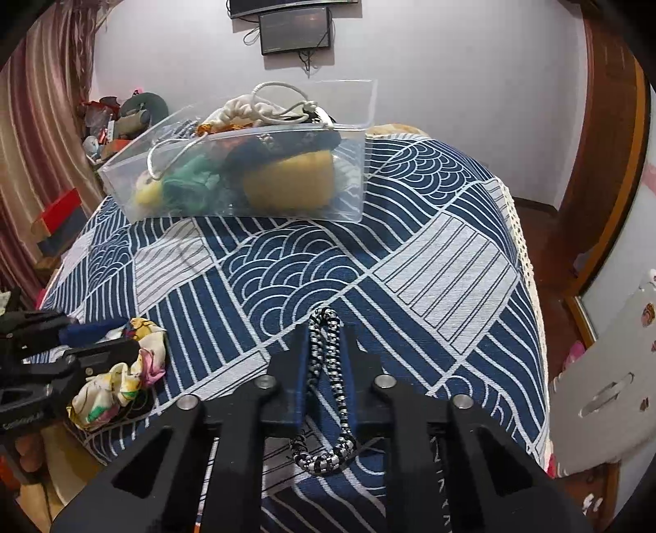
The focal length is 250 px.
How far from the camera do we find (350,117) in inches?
9.53

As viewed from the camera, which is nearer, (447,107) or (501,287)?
(501,287)

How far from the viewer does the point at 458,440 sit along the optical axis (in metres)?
0.05

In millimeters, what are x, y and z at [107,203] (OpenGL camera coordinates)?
(-337, 110, -283)

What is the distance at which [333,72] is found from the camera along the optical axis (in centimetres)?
112.4

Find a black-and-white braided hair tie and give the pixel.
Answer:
(328, 394)

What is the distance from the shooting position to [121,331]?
0.409 feet

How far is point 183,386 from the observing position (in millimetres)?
115

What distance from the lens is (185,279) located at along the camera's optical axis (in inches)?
6.36

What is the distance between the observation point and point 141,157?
5.83 inches

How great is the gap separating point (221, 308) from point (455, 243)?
15.0cm

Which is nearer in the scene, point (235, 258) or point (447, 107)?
point (235, 258)

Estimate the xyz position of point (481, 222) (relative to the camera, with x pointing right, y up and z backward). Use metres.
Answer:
(0.111, 0.034, -0.148)

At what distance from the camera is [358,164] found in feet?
0.43

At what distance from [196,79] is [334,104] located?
1.63m

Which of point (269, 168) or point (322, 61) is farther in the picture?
point (322, 61)

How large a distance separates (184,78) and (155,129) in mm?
1599

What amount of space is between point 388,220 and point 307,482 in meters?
0.16
